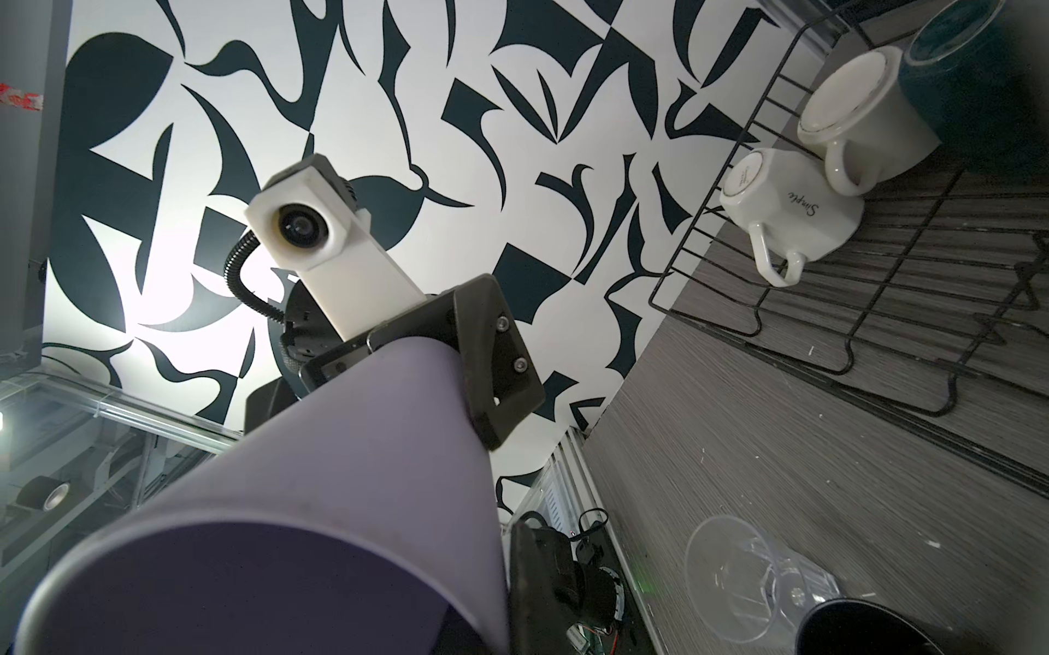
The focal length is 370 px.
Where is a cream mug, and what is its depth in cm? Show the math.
Position in the image: (862, 124)
Opposite edges: (837, 70), (895, 175)
Size in the image = √((895 - 837)² + (175 - 70)²) = 120 px
Physical size ≈ 10.4 cm
Depth = focal length · physical size / size in the image = 370 · 10.4 / 120 = 32.1 cm
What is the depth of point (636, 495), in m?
0.525
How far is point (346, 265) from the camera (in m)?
0.174
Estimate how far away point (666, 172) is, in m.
0.593
